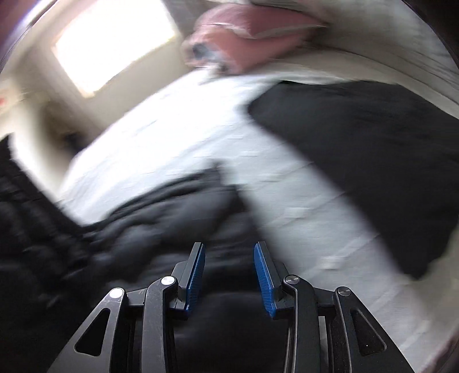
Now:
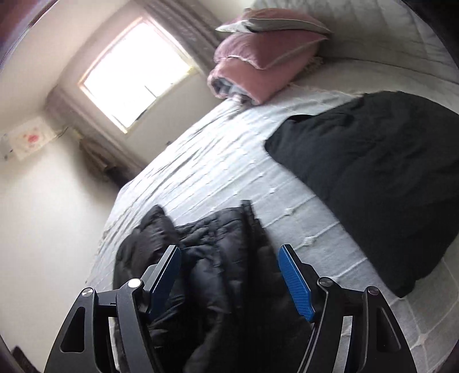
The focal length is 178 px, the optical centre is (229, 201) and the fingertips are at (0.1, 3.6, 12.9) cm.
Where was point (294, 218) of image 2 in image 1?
[284, 185]
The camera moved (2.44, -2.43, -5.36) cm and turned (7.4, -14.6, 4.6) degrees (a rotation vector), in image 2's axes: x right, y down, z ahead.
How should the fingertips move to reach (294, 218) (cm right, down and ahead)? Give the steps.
In image 1: (284, 185)
Lens distortion: small
Corrected for the turn = (284, 185) rotated by (-7.4, 14.6, -4.6) degrees = (338, 201)
Parallax in x = 338 - 294 = 44 px
Pixels from centre = 338 - 229 = 109 px
Depth = (focal length × move right - pixels from centre × move ahead) / parallax = (178 × 2.44 - 109 × (-5.36)) / 44 = (434.32 - (-584.24)) / 44 = 1018.56 / 44 = 23.1 cm
Right of the camera ≈ 8.9 cm
Down from the camera ≈ 2.3 cm
Offset = (right, down, depth) - fingertips = (8.9, 2.3, 23.1) - (0.1, 3.6, 12.9) = (8.8, -1.3, 10.2) cm
Would the fingertips close on that exact spot? no
